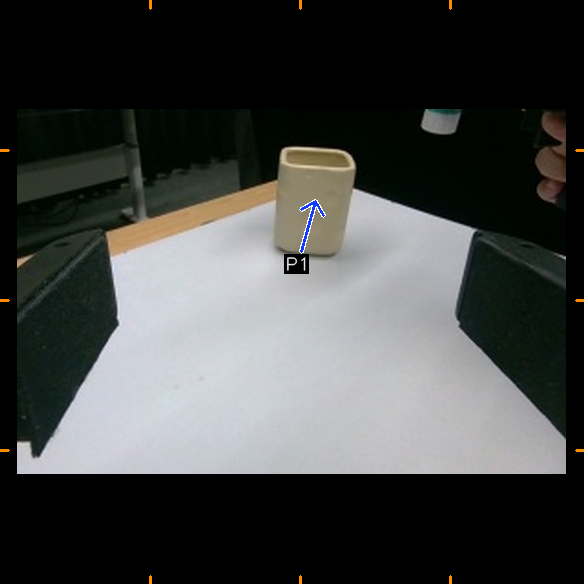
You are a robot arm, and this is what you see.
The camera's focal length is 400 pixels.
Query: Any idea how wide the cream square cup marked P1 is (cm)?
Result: 7.9 centimetres
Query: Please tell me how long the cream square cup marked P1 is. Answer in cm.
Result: 13.1 centimetres
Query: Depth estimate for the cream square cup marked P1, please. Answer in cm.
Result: 42.9 centimetres
